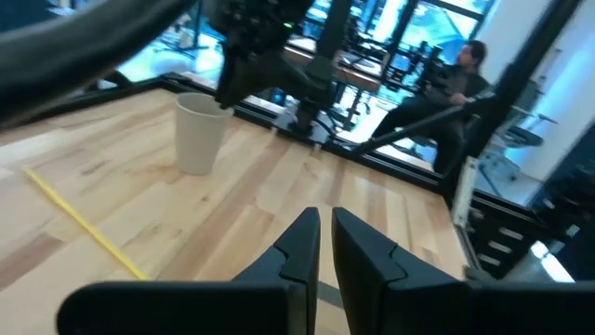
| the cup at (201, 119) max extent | 13cm. |
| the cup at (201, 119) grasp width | 7cm. |
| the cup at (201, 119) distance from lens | 43cm. |
